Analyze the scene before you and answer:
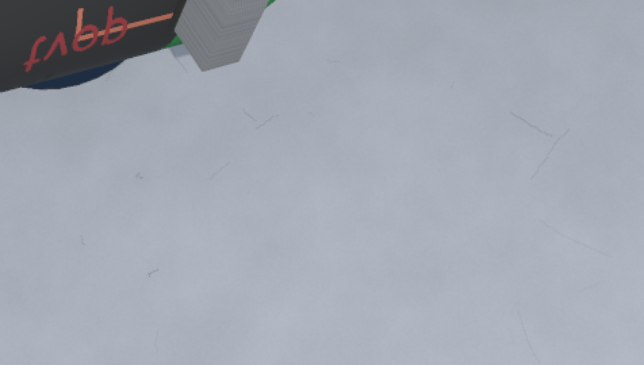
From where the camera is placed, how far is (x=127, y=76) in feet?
1.91

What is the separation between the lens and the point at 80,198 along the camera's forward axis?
22.35 inches

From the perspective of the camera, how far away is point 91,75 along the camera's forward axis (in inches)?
22.61

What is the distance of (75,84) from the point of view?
57.7 cm

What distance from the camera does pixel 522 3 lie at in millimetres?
584

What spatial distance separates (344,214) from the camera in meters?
0.56
